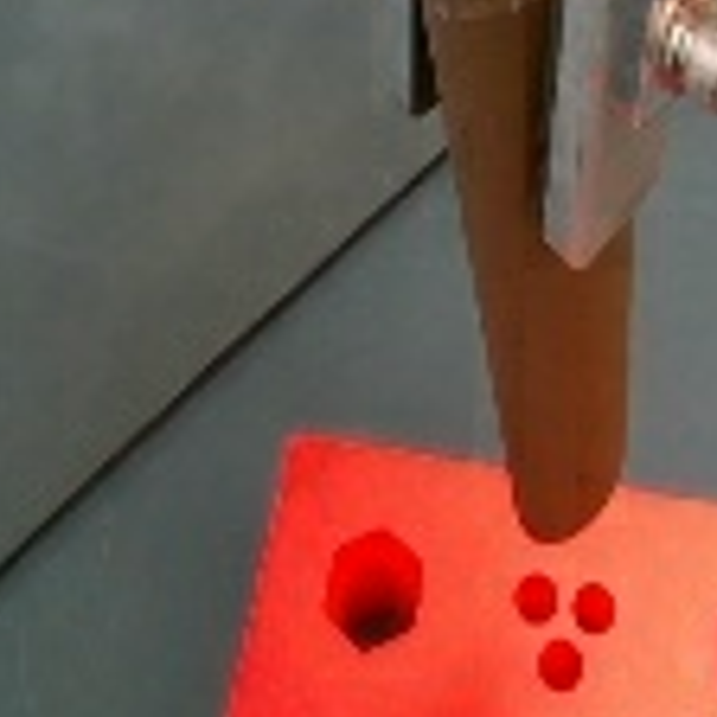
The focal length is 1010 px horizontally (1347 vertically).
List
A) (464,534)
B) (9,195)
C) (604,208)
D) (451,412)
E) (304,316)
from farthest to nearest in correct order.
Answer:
(304,316) > (451,412) > (9,195) > (464,534) > (604,208)

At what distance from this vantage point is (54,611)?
16.40 inches

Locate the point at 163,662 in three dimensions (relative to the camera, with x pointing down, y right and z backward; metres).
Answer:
(0.089, -0.075, -0.402)

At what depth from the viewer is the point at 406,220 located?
0.497 m

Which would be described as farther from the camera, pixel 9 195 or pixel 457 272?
pixel 457 272

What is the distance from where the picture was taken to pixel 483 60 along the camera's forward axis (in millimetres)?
124

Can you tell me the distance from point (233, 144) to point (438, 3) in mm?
344

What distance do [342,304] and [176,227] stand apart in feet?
0.266

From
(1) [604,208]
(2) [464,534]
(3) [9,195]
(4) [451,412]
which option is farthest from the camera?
(4) [451,412]

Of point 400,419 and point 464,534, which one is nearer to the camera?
point 464,534

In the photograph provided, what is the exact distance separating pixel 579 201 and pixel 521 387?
0.213 ft

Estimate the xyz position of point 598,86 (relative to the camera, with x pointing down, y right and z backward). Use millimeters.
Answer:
(-24, 28, -114)

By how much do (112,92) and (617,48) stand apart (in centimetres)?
35.3

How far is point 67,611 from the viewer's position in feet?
1.365

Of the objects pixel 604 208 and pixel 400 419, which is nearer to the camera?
pixel 604 208

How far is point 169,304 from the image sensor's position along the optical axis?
448 millimetres

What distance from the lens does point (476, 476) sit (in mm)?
370

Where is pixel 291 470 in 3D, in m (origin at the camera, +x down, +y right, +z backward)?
(0.031, -0.024, -0.379)

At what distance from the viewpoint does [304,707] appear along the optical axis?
336 millimetres

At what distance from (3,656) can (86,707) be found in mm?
40

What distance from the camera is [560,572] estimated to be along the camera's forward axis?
0.349m

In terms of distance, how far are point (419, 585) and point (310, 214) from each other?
165mm

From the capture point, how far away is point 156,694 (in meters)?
0.397
